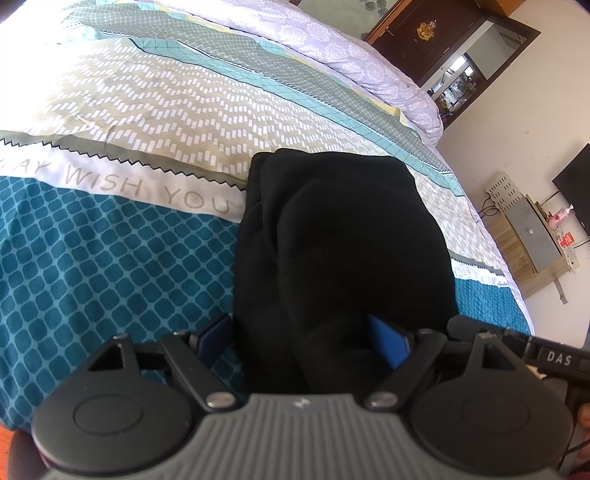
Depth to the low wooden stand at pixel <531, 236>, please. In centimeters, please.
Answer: approx. 98.9 centimetres
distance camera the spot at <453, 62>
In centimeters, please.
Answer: approx. 208.0 centimetres
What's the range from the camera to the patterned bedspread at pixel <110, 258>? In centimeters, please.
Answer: approx. 13.4 centimetres
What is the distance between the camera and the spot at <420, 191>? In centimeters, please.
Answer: approx. 56.4 centimetres
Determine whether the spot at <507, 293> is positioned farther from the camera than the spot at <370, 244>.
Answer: yes
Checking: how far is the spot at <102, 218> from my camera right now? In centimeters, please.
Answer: approx. 14.3 centimetres
